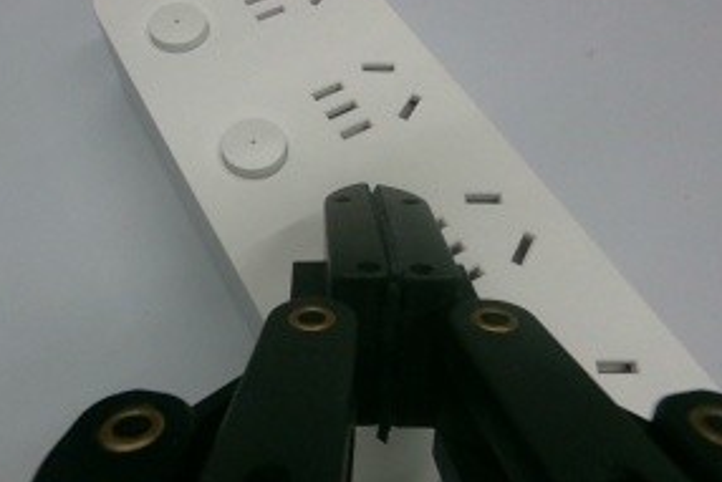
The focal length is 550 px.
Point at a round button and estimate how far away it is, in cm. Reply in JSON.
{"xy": [253, 142], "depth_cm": 11.9}
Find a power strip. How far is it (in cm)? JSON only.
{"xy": [299, 99], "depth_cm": 12.7}
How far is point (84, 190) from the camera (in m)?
0.151
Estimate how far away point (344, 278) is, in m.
0.080
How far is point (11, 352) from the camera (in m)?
0.132
